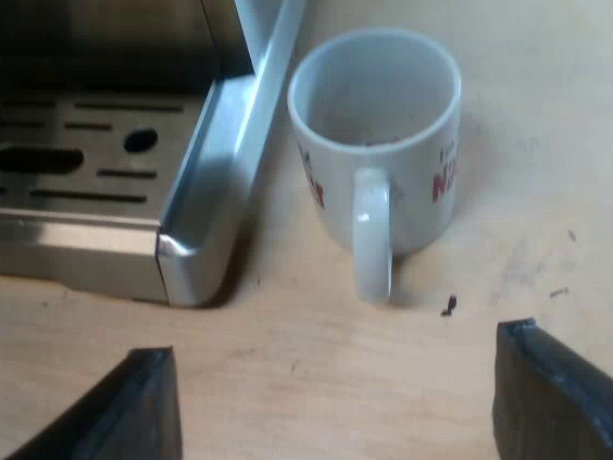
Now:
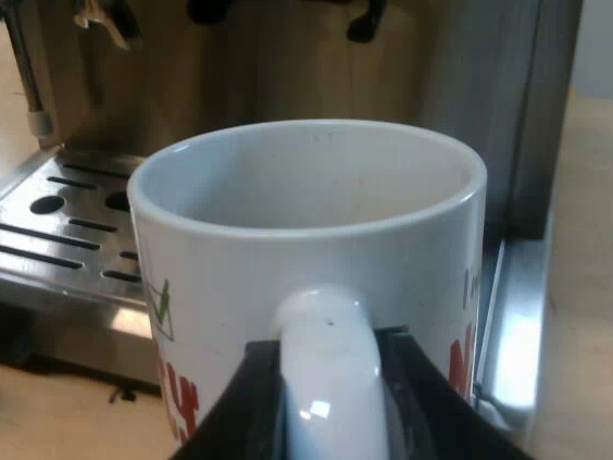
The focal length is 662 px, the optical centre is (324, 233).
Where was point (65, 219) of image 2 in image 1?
out of view
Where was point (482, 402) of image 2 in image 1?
[171, 231]
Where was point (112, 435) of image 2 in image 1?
out of view
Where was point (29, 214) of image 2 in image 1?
out of view
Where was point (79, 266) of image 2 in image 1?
out of view
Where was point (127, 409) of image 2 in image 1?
out of view
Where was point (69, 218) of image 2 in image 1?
out of view
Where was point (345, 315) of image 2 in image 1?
moved
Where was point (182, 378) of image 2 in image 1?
moved
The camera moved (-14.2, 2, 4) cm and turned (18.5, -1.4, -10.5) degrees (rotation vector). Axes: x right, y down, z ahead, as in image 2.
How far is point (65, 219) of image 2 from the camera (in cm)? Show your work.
Same point in image 1: out of view, so can't triangulate
Depth by eye ≈ 38.3 cm
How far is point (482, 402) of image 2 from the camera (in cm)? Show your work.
Same point in image 1: (171, 231)
Lens distortion: small
Corrected for the turn = (171, 231) rotated by (-18.5, 1.4, 10.5) degrees = (164, 422)
Parallax in x = 164 − 482 = -318 px
Pixels from centre = 164 − 324 = -160 px
Depth = (focal length × move right − pixels from centre × move ahead) / parallax = (662 × (-14.2) − (-160) × 4) / (-318) = (-9400.4 − (-640)) / (-318) = -8760.4 / (-318) = 27.5 cm
